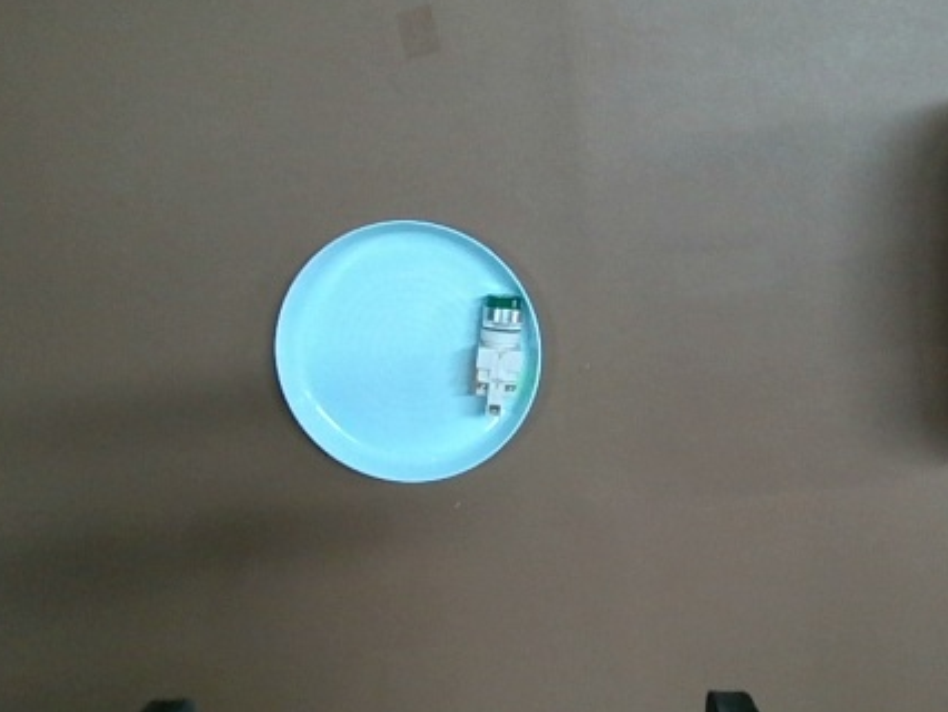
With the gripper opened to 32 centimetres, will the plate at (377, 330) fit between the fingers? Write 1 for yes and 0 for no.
1
